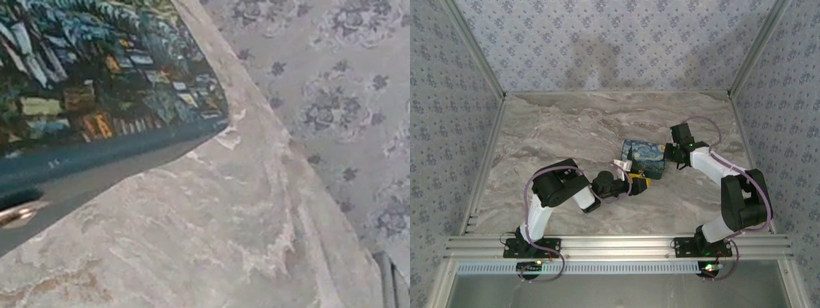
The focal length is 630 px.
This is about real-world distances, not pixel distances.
the spot at pixel column 145, row 268 to the spot at pixel column 251, row 85 straight line: 31 cm
range to the spot at pixel column 327, row 182: 61 cm
depth offset the spot at pixel column 251, row 85 relative to the spot at pixel column 7, row 208: 45 cm
Euclidean the spot at pixel column 366, row 305–the spot at pixel column 341, row 83: 21 cm
the spot at pixel column 324, row 238 to the spot at pixel column 327, row 182 dist: 15 cm
farther from camera (the spot at pixel column 366, row 305 vs the spot at pixel column 145, row 268): the spot at pixel column 366, row 305
proximity winner the spot at pixel column 341, row 83 vs the spot at pixel column 324, row 238: the spot at pixel column 324, row 238
